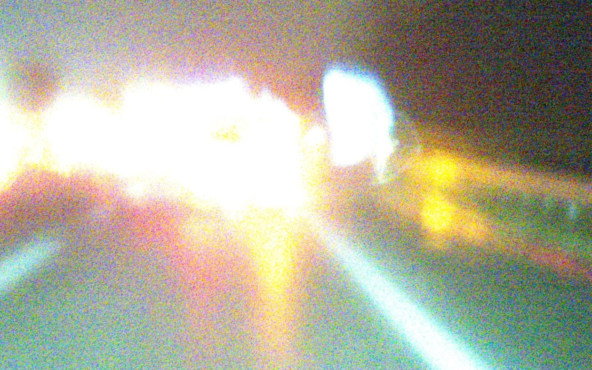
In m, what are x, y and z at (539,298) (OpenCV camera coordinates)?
(2.20, 1.02, 14.84)

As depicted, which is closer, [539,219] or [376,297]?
[376,297]

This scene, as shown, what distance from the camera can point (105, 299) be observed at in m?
14.7

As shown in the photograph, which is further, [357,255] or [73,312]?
[357,255]

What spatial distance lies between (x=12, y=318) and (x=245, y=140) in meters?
13.9

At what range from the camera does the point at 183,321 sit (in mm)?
12481

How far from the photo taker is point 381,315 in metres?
13.7

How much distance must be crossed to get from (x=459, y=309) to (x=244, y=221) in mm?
13327

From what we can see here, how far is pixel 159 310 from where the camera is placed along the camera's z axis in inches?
528

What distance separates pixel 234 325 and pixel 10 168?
38.1 metres

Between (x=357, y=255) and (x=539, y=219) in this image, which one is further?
(x=539, y=219)

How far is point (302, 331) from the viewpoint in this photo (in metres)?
12.3

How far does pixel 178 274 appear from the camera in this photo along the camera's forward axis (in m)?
16.7

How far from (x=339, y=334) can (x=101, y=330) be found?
1.83 meters

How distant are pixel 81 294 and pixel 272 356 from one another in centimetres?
407

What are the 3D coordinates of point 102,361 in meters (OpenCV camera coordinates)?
(-1.25, 1.14, 10.56)

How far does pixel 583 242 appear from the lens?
850 inches

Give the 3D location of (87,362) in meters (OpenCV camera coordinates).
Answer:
(-1.35, 1.14, 10.52)

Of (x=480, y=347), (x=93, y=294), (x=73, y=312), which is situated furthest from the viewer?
(x=93, y=294)

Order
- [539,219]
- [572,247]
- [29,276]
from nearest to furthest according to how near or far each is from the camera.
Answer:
[29,276]
[572,247]
[539,219]

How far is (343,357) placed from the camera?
10.9 metres

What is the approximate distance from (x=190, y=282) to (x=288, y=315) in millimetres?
2842

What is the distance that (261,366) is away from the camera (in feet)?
34.4
